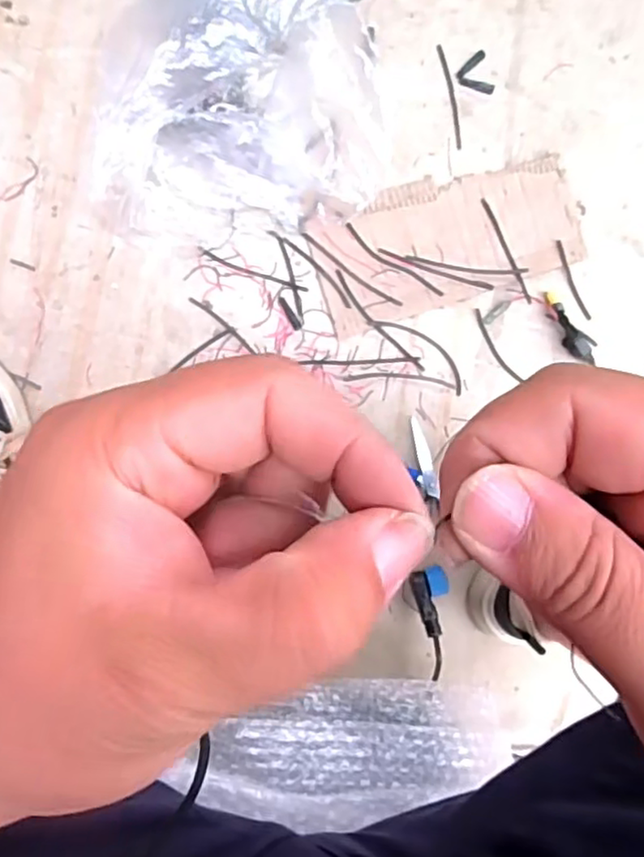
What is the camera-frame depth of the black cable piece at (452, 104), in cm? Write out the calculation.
Edges: (441, 45), (461, 149)
Actual size parallel to the image plane ≈ 11.6 cm
Size in the image = √((461 - 441)² + (149 - 45)²) = 106 px
Focal length ≈ 650 px
Depth = focal length × actual size / size in the image = 650 × 11.6 / 106 = 71.1 cm
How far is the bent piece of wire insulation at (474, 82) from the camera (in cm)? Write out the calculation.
Edges: (477, 51), (489, 95)
Actual size parallel to the image plane ≈ 5.0 cm
Size in the image = √((489 - 477)² + (95 - 51)²) = 46 px
Depth = focal length × actual size / size in the image = 650 × 5.0 / 46 = 70.7 cm
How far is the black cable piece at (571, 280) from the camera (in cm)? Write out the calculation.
Edges: (556, 241), (587, 320)
Actual size parallel to the image plane ≈ 9.5 cm
Size in the image = √((587 - 556)² + (320 - 241)²) = 85 px
Depth = focal length × actual size / size in the image = 650 × 9.5 / 85 = 72.6 cm
